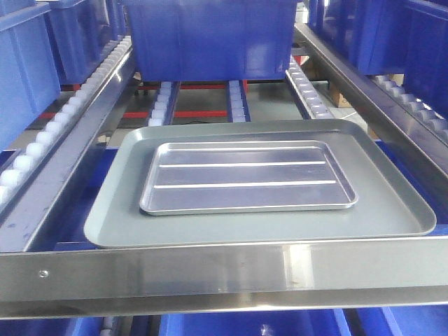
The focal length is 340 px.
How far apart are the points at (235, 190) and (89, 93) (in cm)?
48.3
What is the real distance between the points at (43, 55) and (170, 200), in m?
0.44
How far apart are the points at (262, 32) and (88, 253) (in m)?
0.57
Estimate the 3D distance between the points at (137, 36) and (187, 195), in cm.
45.3
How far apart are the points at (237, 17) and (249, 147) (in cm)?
34.2
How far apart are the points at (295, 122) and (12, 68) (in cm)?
44.7
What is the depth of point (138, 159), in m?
0.47
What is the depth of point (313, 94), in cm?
68.4
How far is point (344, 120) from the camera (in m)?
0.52
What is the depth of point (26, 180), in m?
0.47
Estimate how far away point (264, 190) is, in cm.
39.7
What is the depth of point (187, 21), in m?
0.69
